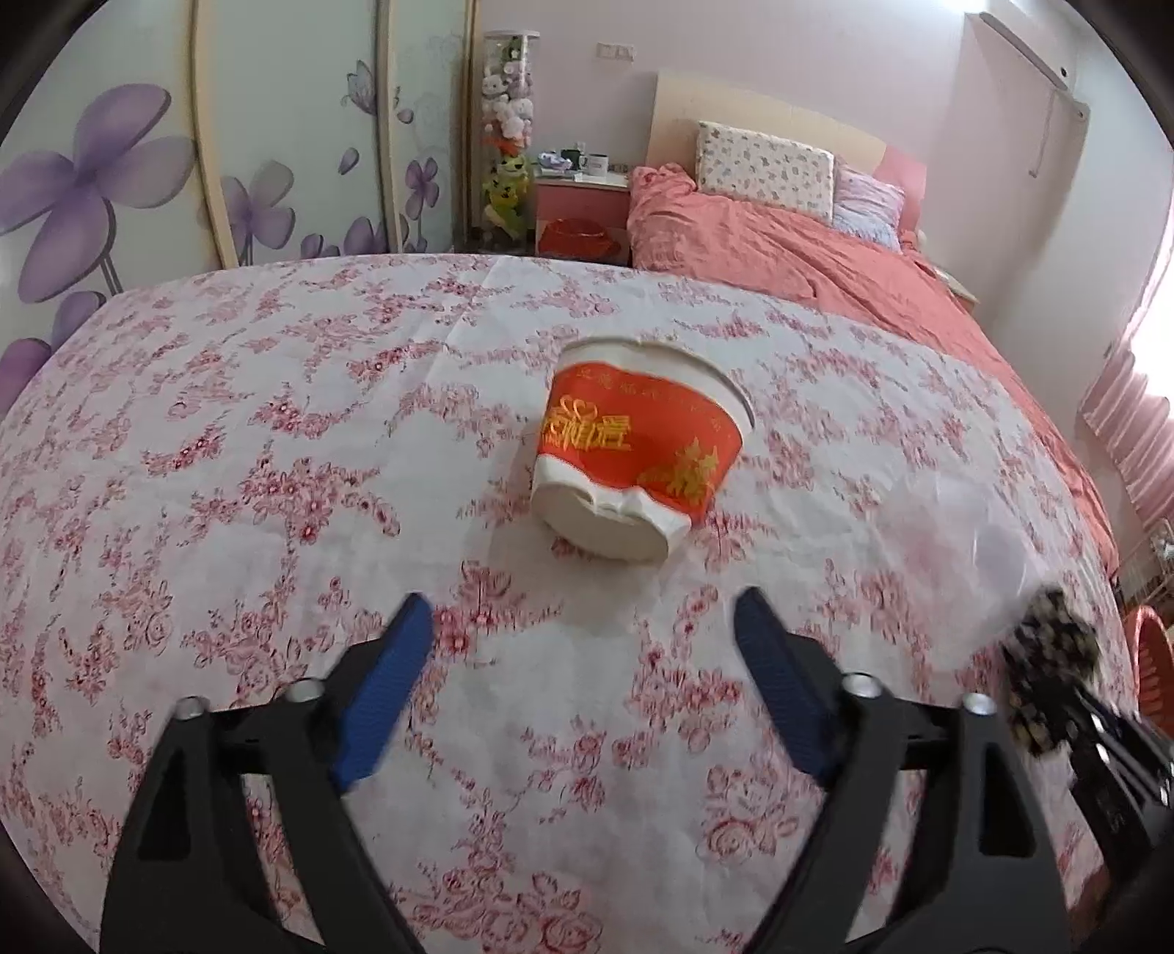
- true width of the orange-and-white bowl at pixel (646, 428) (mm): 71
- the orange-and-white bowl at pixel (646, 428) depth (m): 0.169
